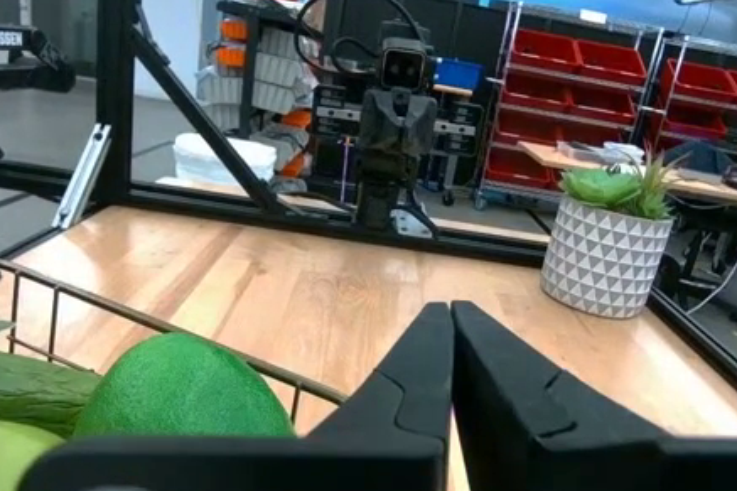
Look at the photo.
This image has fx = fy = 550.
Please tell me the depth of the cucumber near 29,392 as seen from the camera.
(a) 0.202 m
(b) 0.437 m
a
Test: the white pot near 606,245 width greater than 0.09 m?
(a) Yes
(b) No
a
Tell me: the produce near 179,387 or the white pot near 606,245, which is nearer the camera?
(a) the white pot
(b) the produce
b
